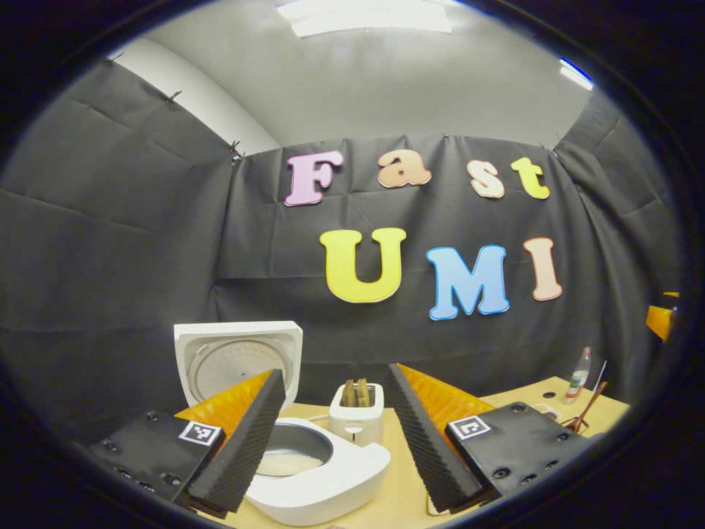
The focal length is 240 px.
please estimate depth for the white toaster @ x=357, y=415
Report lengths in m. 0.457 m
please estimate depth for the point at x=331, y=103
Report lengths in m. 2.030 m
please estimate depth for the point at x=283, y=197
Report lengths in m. 1.118 m
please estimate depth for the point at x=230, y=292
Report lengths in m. 1.004 m
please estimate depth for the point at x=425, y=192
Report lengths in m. 1.000 m
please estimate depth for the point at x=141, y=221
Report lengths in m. 0.614 m
